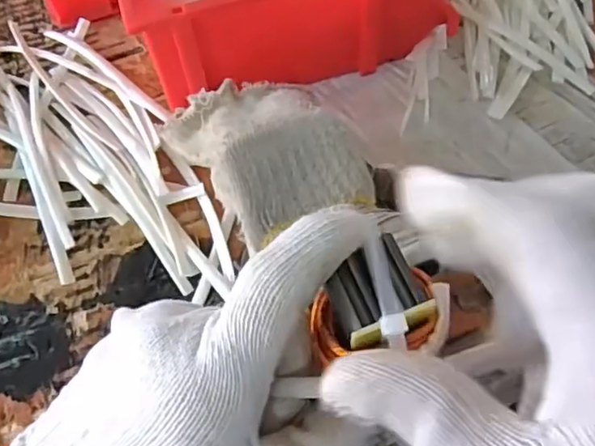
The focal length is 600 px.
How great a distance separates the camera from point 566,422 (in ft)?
0.542

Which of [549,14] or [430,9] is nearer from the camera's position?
[430,9]

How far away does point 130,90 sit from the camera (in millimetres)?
484

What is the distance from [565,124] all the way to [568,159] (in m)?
0.035

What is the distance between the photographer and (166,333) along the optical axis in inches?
7.94

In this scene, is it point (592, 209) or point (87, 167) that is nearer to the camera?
point (592, 209)

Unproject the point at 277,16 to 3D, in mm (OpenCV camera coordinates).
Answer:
(-14, -148, 416)

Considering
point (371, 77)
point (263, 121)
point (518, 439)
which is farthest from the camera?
point (371, 77)

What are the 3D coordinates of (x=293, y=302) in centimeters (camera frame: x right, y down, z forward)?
(-0.2, 2.6, 19.7)

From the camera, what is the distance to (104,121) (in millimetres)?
475

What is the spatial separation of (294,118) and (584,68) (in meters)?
0.291

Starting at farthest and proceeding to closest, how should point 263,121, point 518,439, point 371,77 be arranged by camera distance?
1. point 371,77
2. point 263,121
3. point 518,439

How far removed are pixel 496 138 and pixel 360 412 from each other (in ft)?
1.092

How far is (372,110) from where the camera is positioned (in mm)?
476

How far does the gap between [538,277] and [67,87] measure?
441mm

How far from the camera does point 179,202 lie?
1.445 ft

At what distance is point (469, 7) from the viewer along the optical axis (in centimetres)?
51.5

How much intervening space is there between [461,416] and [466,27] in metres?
0.419

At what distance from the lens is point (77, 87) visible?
19.66 inches

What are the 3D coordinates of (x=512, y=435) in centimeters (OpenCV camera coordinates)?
(6.0, 5.9, 17.3)

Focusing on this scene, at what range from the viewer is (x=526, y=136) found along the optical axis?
1.509 ft

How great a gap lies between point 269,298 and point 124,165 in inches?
11.41

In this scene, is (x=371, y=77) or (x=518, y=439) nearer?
(x=518, y=439)
